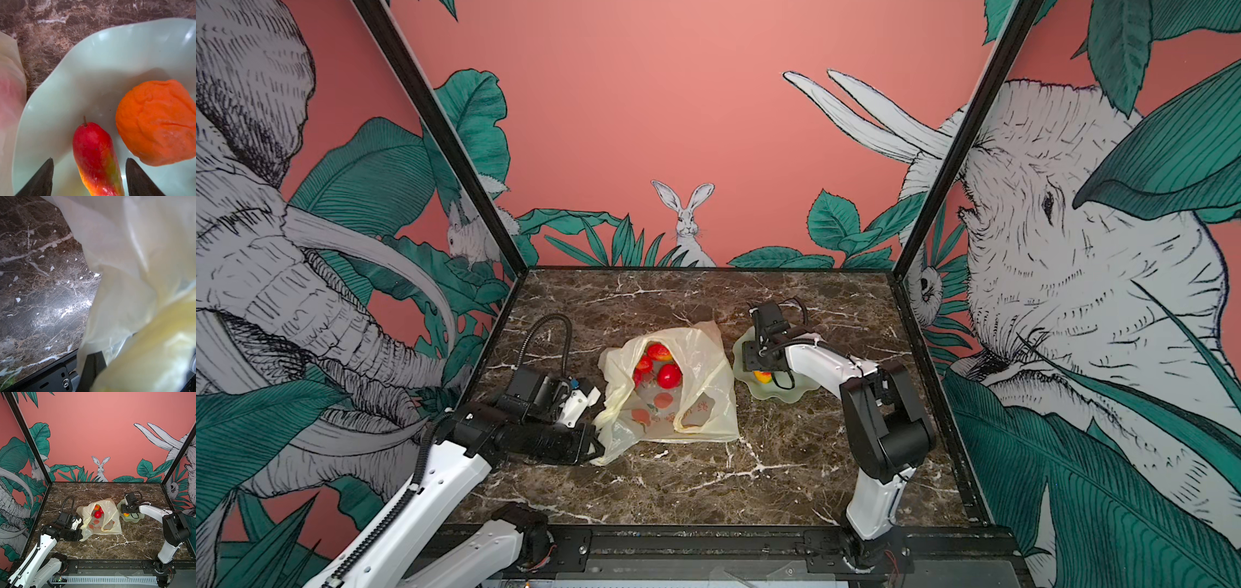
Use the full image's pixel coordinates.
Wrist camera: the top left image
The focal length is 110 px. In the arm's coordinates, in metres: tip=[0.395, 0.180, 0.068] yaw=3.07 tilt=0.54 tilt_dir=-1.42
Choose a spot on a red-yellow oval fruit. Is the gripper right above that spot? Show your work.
Red-yellow oval fruit: pixel (94, 152)
Spot straight below the gripper: (90, 161)
Offset right in the picture: about 0.004 m
Offset up in the picture: about 0.006 m
Picture right, in the arm's axes = (cos(yaw), sin(yaw)) = (cos(3.07), sin(3.07)) = (-0.997, 0.072)
Picture up, in the arm's axes = (-sin(yaw), cos(yaw)) = (-0.072, -0.997)
Move = offset right * picture right + offset up * picture up = 0.004 * (-0.997, 0.072) + 0.006 * (-0.072, -0.997) = (-0.004, -0.006) m
Target = tip + move = (0.395, 0.180) + (-0.004, -0.006) = (0.391, 0.174) m
Distance to move = sqrt((-0.004)^2 + (-0.006)^2) = 0.007 m
Lined up (within 0.02 m)? 0.007 < 0.02, so yes
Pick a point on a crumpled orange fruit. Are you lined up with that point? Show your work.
Crumpled orange fruit: pixel (164, 123)
Spot straight below the gripper: (90, 161)
Offset right in the picture: about 0.054 m
Offset up in the picture: about 0.034 m
Picture right, in the arm's axes = (cos(yaw), sin(yaw)) = (cos(3.07), sin(3.07)) = (-0.997, 0.072)
Picture up, in the arm's axes = (-sin(yaw), cos(yaw)) = (-0.072, -0.997)
Move = offset right * picture right + offset up * picture up = 0.054 * (-0.997, 0.072) + 0.034 * (-0.072, -0.997) = (-0.056, -0.030) m
Target = tip + move = (0.395, 0.180) + (-0.056, -0.030) = (0.339, 0.150) m
Distance to move = sqrt((-0.056)^2 + (-0.030)^2) = 0.064 m
Lined up (within 0.02 m)? 0.064 >= 0.02, so no
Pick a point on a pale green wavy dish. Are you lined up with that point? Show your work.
Pale green wavy dish: pixel (86, 68)
Spot straight below the gripper: (90, 161)
Offset right in the picture: about -0.004 m
Offset up in the picture: about 0.077 m
Picture right, in the arm's axes = (cos(yaw), sin(yaw)) = (cos(3.07), sin(3.07)) = (-0.997, 0.072)
Picture up, in the arm's axes = (-sin(yaw), cos(yaw)) = (-0.072, -0.997)
Move = offset right * picture right + offset up * picture up = -0.004 * (-0.997, 0.072) + 0.077 * (-0.072, -0.997) = (-0.002, -0.077) m
Target = tip + move = (0.395, 0.180) + (-0.002, -0.077) = (0.393, 0.103) m
Distance to move = sqrt((-0.002)^2 + (-0.077)^2) = 0.077 m
Lined up (within 0.02 m)? 0.077 >= 0.02, so no
